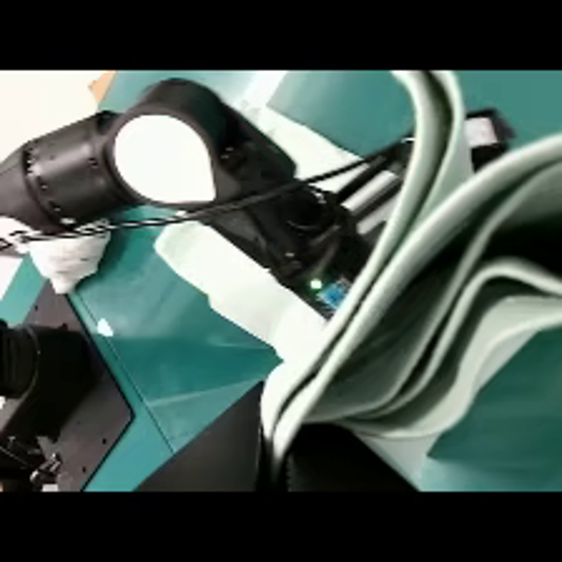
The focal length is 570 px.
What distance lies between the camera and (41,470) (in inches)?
30.96

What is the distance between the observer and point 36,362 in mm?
698

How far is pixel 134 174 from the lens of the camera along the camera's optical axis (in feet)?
1.092

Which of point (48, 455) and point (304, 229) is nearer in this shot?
point (304, 229)

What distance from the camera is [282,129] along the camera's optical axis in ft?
1.871

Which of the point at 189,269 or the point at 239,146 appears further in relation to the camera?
the point at 189,269

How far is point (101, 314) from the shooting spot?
752 mm

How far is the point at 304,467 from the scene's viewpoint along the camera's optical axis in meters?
0.111

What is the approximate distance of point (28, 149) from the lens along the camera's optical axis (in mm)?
369

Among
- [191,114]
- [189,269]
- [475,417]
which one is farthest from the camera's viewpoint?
[189,269]

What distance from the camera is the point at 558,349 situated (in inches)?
15.39

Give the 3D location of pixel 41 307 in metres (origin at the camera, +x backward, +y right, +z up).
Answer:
(-0.852, -0.300, 0.007)

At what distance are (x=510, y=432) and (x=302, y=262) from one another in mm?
196

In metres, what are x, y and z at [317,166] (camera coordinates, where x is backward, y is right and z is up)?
(-0.538, 0.069, 0.136)

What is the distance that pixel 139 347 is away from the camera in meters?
0.692

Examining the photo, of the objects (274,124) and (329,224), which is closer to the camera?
(329,224)

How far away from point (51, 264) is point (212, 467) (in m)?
0.653

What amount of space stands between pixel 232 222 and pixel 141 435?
397mm

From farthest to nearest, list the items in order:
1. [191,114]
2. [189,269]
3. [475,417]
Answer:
1. [189,269]
2. [475,417]
3. [191,114]

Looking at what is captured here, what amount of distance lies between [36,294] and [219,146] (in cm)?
63.8

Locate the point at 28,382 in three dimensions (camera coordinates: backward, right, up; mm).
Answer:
(-694, -259, -85)

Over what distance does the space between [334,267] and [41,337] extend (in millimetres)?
477

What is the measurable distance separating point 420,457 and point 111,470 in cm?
39.9
